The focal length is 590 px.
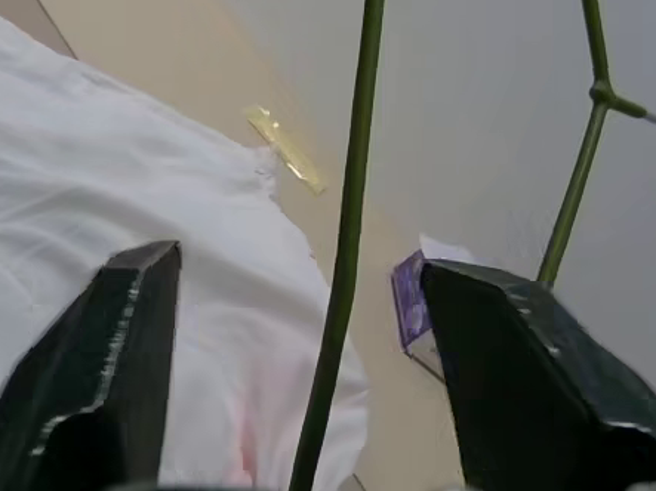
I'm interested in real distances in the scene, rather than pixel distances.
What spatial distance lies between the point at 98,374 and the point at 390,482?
35.8cm

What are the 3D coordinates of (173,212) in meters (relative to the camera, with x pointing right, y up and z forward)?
(-0.090, 0.020, 0.336)

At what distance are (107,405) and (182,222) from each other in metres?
0.284

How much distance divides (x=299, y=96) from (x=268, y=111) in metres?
0.129

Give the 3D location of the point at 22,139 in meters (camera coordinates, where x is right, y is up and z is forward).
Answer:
(-0.155, 0.054, 0.282)

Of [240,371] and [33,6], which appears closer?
[240,371]

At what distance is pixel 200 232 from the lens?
1.111 ft

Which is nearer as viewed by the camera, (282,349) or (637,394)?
(637,394)

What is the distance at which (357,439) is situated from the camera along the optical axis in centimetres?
35.2

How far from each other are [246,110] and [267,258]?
292 mm

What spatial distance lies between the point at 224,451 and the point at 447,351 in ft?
0.629

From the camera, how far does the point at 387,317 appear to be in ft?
1.815

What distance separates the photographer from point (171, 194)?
35.3 cm

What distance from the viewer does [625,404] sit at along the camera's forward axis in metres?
0.065

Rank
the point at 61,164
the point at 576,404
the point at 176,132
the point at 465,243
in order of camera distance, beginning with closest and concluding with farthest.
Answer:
the point at 576,404 → the point at 61,164 → the point at 176,132 → the point at 465,243

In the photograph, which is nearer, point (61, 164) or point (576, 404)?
point (576, 404)

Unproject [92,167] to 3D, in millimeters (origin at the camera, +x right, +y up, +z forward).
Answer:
(-132, 44, 316)

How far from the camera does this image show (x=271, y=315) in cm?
33.5

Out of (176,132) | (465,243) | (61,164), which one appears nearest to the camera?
(61,164)

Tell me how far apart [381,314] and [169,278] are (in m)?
0.465

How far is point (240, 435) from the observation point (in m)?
0.274

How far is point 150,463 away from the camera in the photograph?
76 millimetres

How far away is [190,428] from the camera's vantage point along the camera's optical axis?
25.6cm
